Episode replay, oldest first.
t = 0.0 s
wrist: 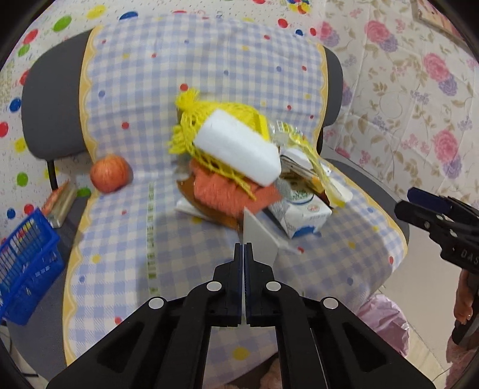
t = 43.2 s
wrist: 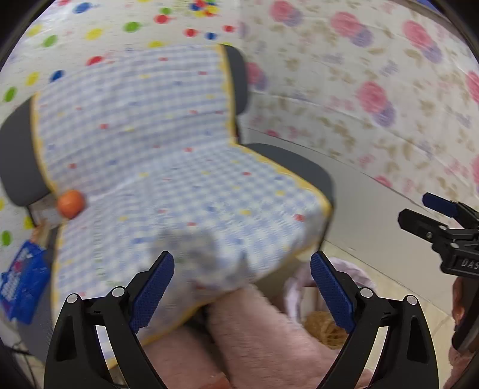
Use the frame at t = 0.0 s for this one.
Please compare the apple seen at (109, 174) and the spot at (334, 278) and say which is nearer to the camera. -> The spot at (334, 278).
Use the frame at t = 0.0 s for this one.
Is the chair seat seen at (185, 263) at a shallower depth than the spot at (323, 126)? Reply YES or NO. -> YES.
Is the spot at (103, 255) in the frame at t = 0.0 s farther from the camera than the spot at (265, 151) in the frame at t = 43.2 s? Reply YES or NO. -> NO.
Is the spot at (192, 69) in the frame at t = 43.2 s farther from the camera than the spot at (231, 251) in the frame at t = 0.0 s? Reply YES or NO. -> YES.
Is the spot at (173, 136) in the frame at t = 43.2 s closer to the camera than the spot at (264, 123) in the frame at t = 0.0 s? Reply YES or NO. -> NO.
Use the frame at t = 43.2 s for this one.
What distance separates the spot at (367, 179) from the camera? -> 21.9 inches.
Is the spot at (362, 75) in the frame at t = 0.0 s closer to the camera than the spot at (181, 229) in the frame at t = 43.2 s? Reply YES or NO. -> NO.
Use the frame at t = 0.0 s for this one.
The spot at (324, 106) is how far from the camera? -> 16.4 inches.
